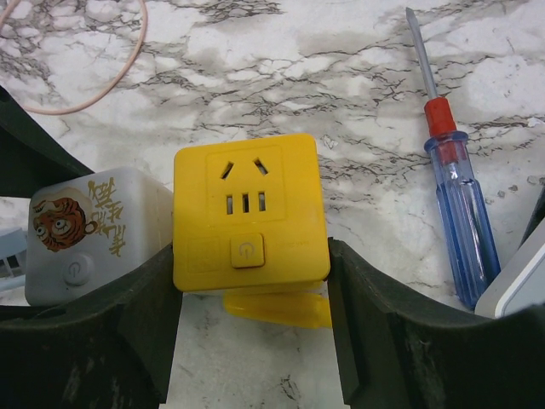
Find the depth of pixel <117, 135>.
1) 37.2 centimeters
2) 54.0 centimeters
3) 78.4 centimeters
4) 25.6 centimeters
4
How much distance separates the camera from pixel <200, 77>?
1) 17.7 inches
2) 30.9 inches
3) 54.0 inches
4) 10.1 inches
4
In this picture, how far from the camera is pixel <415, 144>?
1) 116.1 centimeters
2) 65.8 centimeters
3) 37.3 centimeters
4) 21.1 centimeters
4
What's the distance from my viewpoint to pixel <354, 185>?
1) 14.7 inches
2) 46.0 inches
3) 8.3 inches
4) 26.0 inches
3
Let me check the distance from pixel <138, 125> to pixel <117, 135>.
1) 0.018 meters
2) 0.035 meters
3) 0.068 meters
1
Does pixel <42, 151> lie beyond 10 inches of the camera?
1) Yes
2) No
2
